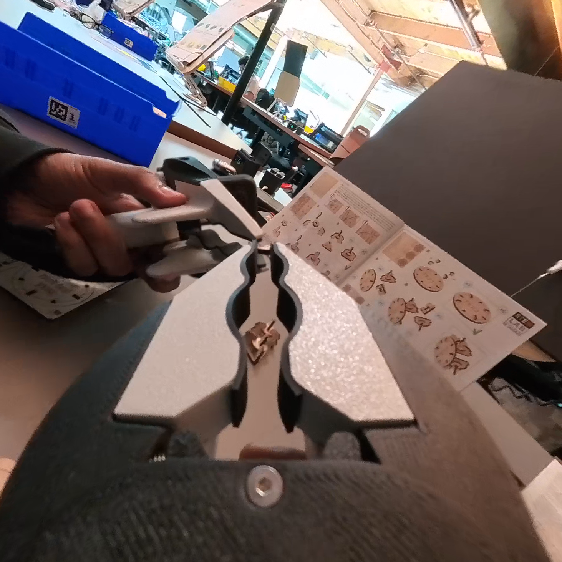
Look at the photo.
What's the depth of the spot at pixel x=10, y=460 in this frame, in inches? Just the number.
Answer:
5.7
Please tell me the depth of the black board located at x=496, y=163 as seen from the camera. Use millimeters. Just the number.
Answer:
414
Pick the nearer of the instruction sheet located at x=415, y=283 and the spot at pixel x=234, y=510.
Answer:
spot at pixel x=234, y=510
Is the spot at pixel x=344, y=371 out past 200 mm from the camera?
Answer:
no
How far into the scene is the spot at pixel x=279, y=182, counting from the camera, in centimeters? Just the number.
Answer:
81.8
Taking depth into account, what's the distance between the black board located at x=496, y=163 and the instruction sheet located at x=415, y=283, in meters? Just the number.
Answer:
0.198
